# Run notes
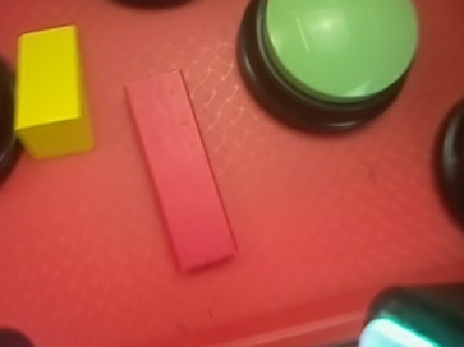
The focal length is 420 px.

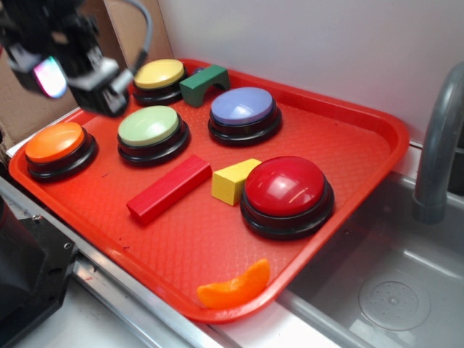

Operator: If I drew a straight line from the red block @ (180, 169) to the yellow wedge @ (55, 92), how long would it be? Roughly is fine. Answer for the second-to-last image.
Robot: approximately 7 cm
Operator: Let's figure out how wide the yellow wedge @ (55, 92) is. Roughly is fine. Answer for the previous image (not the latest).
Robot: approximately 3 cm
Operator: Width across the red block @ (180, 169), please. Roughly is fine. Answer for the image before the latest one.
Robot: approximately 3 cm
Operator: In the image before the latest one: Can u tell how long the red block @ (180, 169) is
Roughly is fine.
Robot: approximately 9 cm
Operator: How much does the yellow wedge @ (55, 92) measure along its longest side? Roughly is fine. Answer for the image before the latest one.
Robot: approximately 6 cm
